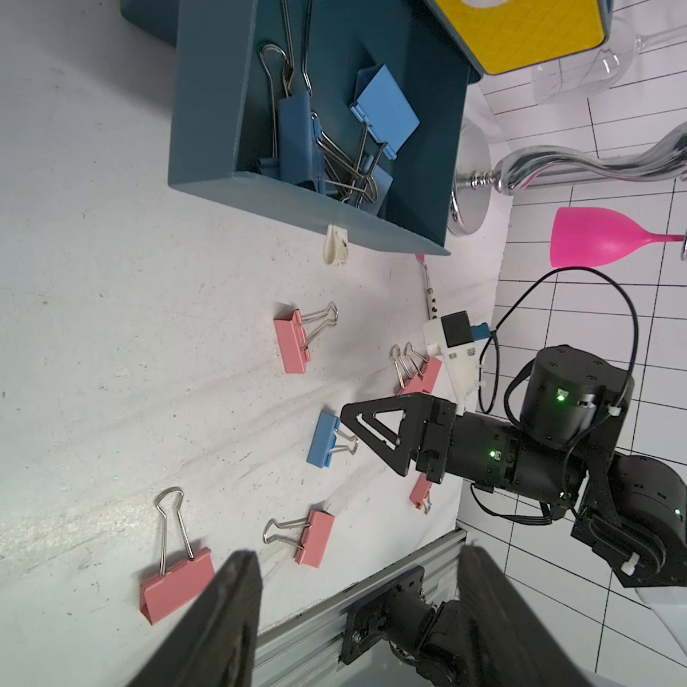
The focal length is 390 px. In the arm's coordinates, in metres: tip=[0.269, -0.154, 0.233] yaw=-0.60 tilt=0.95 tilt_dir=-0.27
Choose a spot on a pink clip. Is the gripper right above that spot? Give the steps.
Pink clip: pixel (292, 337)
Going straight down, the gripper lands at: (48, 391)
Gap right in the picture ≈ 0.176 m
Gap up in the picture ≈ 0.007 m
Picture right, in the arm's axes = (cos(yaw), sin(yaw)) = (cos(-0.60), sin(-0.60)) = (0.825, -0.565)
Picture up, in the arm's axes = (-sin(yaw), cos(yaw)) = (0.565, 0.825)
Move = gap right * picture right + gap up * picture up = 0.176 * (0.825, -0.565) + 0.007 * (0.565, 0.825) = (0.149, -0.094) m
New position = tip + move = (0.269, -0.154) + (0.149, -0.094) = (0.418, -0.248) m
Length of the move = sqrt(0.149^2 + (-0.094)^2) = 0.176 m
Lined up (within 0.02 m)? 0.176 >= 0.02, so no
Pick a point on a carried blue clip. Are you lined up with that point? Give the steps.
Carried blue clip: pixel (323, 447)
Going straight down, the gripper lands at: (48, 391)
Gap right in the picture ≈ 0.220 m
Gap up in the picture ≈ -0.110 m
Picture right, in the arm's axes = (cos(yaw), sin(yaw)) = (cos(-0.60), sin(-0.60)) = (0.825, -0.565)
Picture up, in the arm's axes = (-sin(yaw), cos(yaw)) = (0.565, 0.825)
Move = gap right * picture right + gap up * picture up = 0.220 * (0.825, -0.565) + (-0.110) * (0.565, 0.825) = (0.119, -0.215) m
New position = tip + move = (0.269, -0.154) + (0.119, -0.215) = (0.388, -0.369) m
Length of the move = sqrt(0.119^2 + (-0.215)^2) = 0.246 m
Lined up (within 0.02 m)? 0.246 >= 0.02, so no
